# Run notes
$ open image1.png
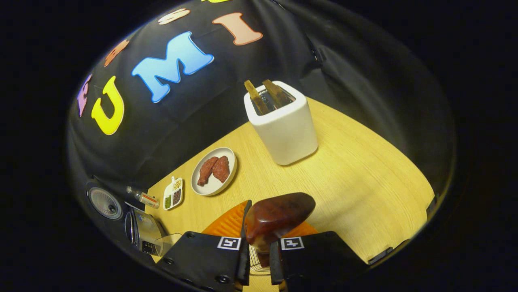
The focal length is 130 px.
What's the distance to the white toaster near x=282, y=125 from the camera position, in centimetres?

The white toaster near x=282, y=125 appears at a camera distance of 21.9 cm.

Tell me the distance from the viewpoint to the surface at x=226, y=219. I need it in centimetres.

The estimated depth of the surface at x=226, y=219 from the camera is 9.7 cm.

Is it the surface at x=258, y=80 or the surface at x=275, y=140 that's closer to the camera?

Comparing the surface at x=258, y=80 and the surface at x=275, y=140, the smaller distance from the camera belongs to the surface at x=275, y=140.

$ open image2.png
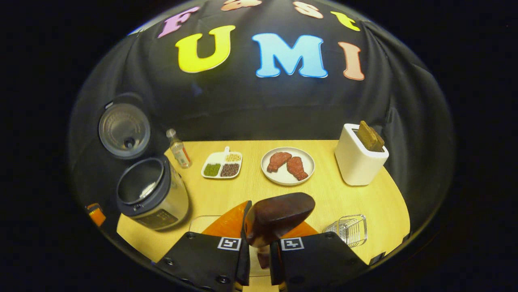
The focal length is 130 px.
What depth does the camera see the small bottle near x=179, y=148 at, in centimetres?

As far as I can tell, the small bottle near x=179, y=148 is 44.2 cm from the camera.

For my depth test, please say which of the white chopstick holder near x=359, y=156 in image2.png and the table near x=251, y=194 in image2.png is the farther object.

Of the white chopstick holder near x=359, y=156 in image2.png and the table near x=251, y=194 in image2.png, the one with the larger depth is the table.

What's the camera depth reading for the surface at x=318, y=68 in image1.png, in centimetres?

The estimated depth of the surface at x=318, y=68 in image1.png from the camera is 52.6 cm.

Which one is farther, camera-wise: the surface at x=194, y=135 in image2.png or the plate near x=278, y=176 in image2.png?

Measured from the camera, the farther of the surface at x=194, y=135 in image2.png and the plate near x=278, y=176 in image2.png is the surface at x=194, y=135 in image2.png.

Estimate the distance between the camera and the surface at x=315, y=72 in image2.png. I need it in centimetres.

The surface at x=315, y=72 in image2.png has a depth from the camera of 48.7 cm.

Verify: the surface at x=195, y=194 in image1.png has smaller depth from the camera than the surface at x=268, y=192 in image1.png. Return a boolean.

False

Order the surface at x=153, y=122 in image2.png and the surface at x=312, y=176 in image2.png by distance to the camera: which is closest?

Between the surface at x=153, y=122 in image2.png and the surface at x=312, y=176 in image2.png, the lens is nearest to the surface at x=312, y=176 in image2.png.

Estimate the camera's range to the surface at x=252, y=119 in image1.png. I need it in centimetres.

Relative to the camera, the surface at x=252, y=119 in image1.png sits at a depth of 23.1 cm.

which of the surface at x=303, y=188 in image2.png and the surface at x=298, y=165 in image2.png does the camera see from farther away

Of the surface at x=303, y=188 in image2.png and the surface at x=298, y=165 in image2.png, the one farther from the camera is the surface at x=298, y=165 in image2.png.

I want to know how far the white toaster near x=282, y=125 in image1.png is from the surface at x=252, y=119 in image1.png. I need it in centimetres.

Between the white toaster near x=282, y=125 in image1.png and the surface at x=252, y=119 in image1.png, the distance is 5.6 cm.

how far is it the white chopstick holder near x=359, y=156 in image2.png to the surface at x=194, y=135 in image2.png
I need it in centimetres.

The 3D distance between the white chopstick holder near x=359, y=156 in image2.png and the surface at x=194, y=135 in image2.png comes to 78.2 cm.

